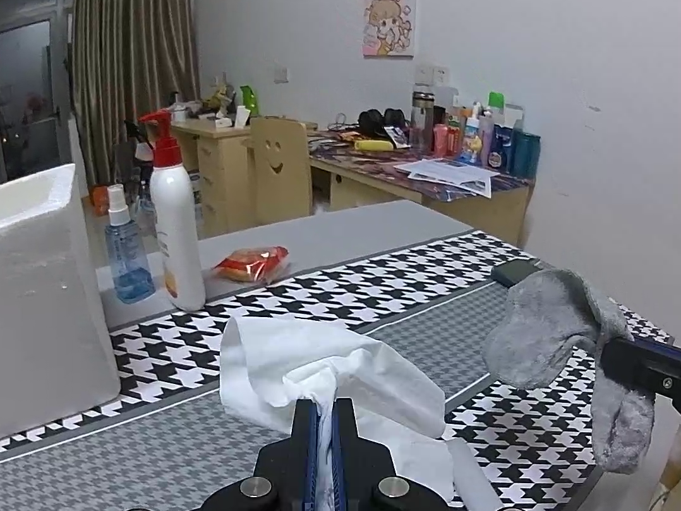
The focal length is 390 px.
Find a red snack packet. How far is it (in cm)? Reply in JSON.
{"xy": [247, 265], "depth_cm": 43.2}
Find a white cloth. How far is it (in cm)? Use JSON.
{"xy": [275, 362], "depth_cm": 13.0}
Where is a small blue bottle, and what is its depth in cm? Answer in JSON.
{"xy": [124, 245], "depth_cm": 37.0}
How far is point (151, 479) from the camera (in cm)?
22.1
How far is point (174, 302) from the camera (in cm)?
38.5
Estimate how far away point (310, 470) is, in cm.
8.9
